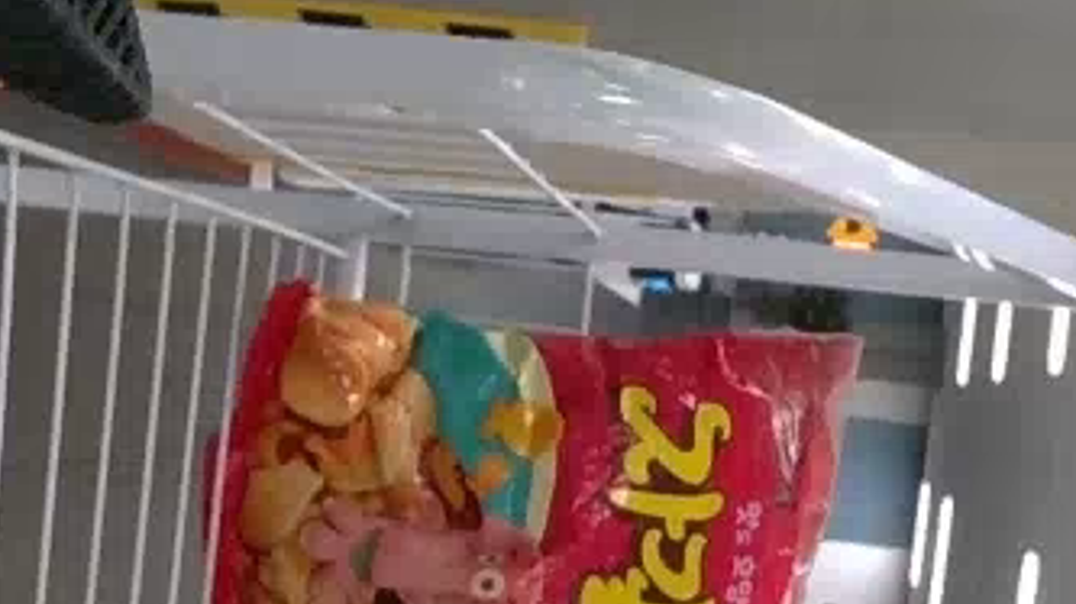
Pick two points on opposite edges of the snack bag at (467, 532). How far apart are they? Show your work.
Actual size ≈ 20.5 cm
Endpoints: (224, 508), (809, 567)
Size in pixels = √((809 − 224)² + (567 − 508)²) = 588 px
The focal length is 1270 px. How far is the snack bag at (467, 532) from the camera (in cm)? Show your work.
Distance from the camera = focal length × actual size ÷ size in pixels = 1270 × 20.5 ÷ 588 = 44.3 cm
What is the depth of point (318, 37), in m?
0.242
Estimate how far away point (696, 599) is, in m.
0.435
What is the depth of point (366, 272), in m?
0.540
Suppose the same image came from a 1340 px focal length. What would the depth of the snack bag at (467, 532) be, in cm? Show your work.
Distance from the camera = focal length × actual size ÷ size in pixels = 1340 × 20.5 ÷ 588 = 46.7 cm
